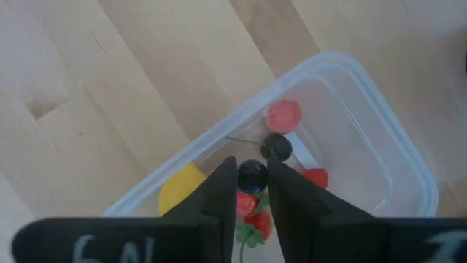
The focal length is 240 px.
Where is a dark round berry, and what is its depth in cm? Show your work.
Position in the image: (277, 148)
Edge pixels: (262, 144), (292, 150)
Size in the image = sqrt((292 - 262)^2 + (150 - 144)^2) = 31 px
Actual size: about 2.5 cm
Depth = focal length * actual size / size in the image = 240 * 2.5 / 31 = 19.4 cm
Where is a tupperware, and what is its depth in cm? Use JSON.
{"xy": [343, 139], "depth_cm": 21.6}
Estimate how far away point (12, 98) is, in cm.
18.7
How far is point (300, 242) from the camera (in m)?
0.072
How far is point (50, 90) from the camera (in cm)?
18.9
